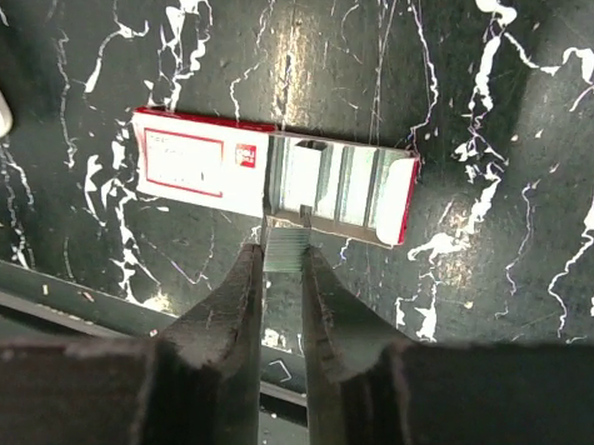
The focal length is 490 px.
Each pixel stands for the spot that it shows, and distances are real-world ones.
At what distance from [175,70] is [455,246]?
0.475 feet

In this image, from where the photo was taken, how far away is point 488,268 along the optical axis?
8.04 inches

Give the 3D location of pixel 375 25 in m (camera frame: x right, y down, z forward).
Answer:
(0.030, -0.075, 0.183)

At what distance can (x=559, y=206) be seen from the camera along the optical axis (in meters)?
0.186

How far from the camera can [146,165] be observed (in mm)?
229

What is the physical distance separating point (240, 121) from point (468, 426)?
0.643ft

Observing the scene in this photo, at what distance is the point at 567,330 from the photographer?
0.203m

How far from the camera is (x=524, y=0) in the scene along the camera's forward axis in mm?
164

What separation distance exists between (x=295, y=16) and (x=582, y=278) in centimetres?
15.3

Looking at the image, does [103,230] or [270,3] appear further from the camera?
[103,230]

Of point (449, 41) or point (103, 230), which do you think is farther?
point (103, 230)

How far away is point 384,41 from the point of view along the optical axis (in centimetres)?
18.4

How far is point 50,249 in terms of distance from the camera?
0.942ft

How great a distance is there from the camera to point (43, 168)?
0.265 m

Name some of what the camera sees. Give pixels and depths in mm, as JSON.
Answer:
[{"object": "red-and-white box", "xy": [199, 161], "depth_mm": 217}]

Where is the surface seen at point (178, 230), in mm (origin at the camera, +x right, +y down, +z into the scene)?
(-61, 4, 250)

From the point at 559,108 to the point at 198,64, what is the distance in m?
0.146

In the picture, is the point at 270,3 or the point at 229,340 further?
the point at 270,3
